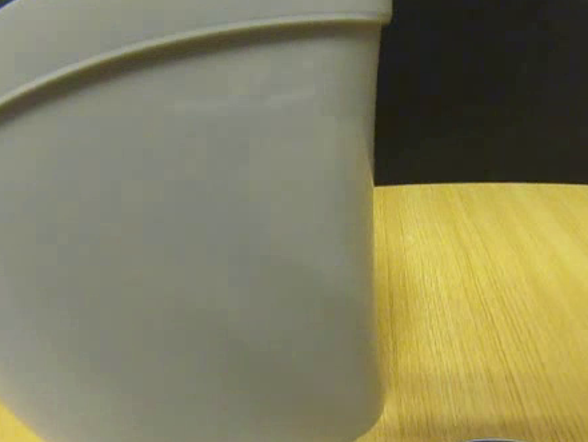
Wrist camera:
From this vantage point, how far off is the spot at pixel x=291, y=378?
~21.0 centimeters.

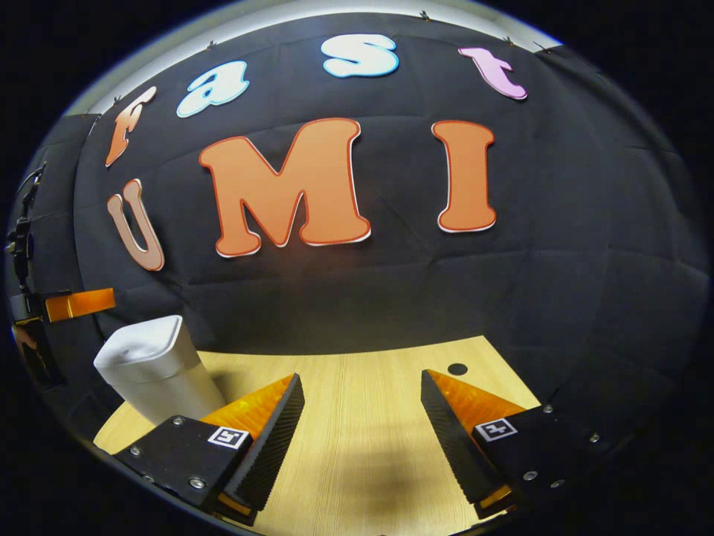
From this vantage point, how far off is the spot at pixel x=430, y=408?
~11.8 centimeters.

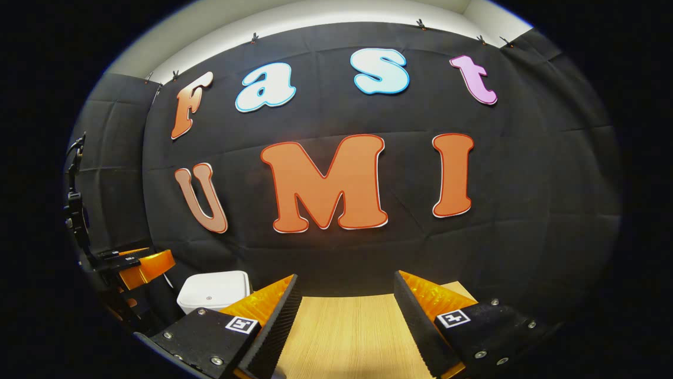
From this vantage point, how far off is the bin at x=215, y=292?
~32.0 centimeters.

